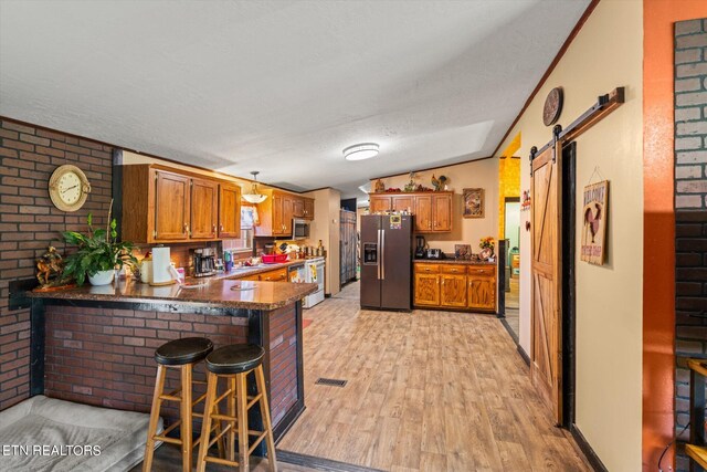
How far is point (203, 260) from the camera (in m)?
4.000
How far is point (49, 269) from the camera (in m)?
2.541
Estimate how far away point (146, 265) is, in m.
2.758
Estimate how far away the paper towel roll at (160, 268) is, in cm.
270.1
